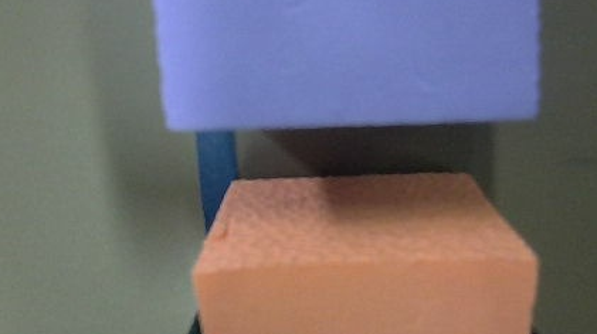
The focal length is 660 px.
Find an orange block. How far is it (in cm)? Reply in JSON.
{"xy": [366, 300], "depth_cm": 11.0}
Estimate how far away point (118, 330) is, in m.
0.183
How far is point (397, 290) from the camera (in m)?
0.109
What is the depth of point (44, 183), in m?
0.177
